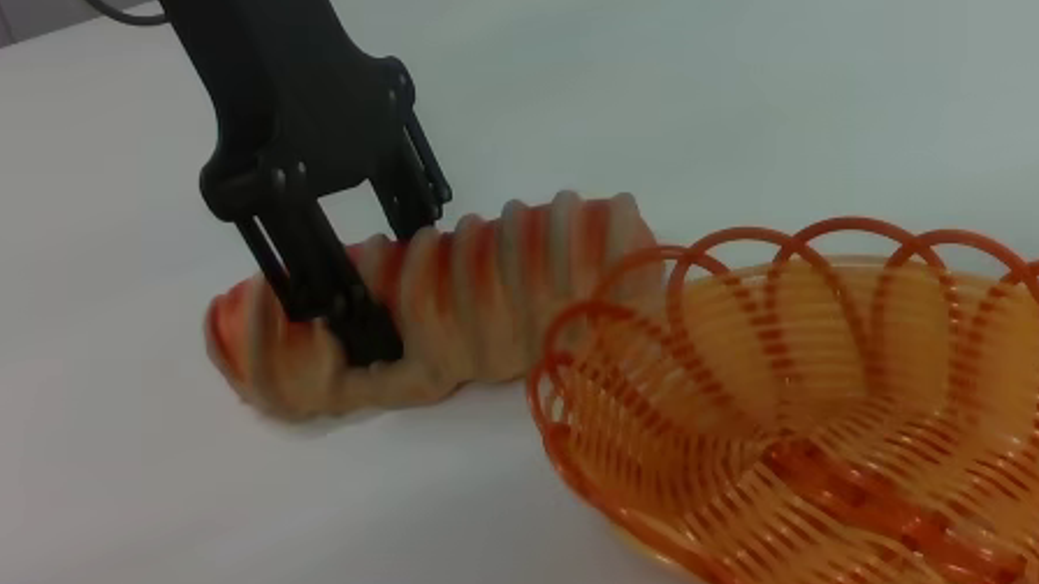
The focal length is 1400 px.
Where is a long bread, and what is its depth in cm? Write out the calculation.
Location: (444, 302)
Opposite edges: (416, 237), (455, 393)
Apparent size = sqrt((455 - 416)^2 + (393 - 237)^2) = 161 px
Physical size ≈ 5.0 cm
Depth = focal length * physical size / apparent size = 1400 * 5.0 / 161 = 43.5 cm
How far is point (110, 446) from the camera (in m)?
0.44
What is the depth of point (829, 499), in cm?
35.0
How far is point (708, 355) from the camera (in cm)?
39.3
